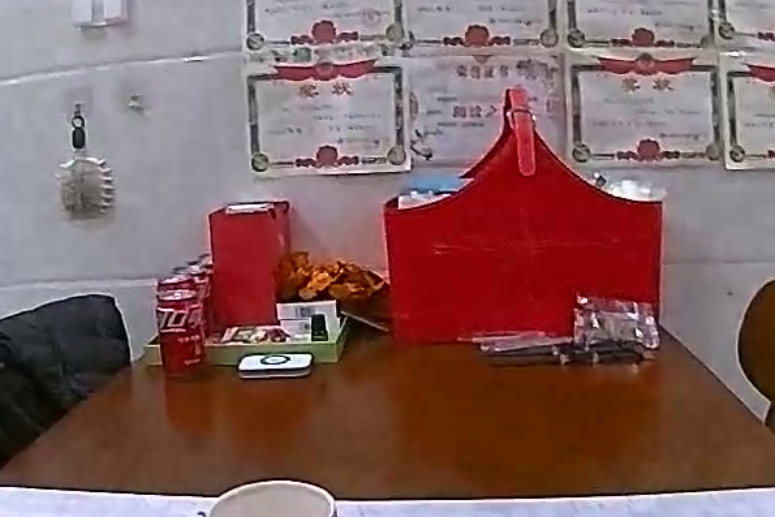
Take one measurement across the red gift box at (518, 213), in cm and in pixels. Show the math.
True size ~ 41.1 cm
Opposite edges: (384, 219), (660, 208)
Size in pixels = sqrt((660 - 384)**2 + (219 - 208)**2) = 276 px
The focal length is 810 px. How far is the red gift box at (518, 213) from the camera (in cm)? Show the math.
Depth = focal length * true size / size in pixels = 810 * 41.1 / 276 = 120.6 cm
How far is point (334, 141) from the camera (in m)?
1.35
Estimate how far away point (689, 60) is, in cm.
130.5
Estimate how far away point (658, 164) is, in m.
1.35
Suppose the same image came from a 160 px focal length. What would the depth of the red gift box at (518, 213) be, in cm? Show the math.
Depth = focal length * true size / size in pixels = 160 * 41.1 / 276 = 23.8 cm
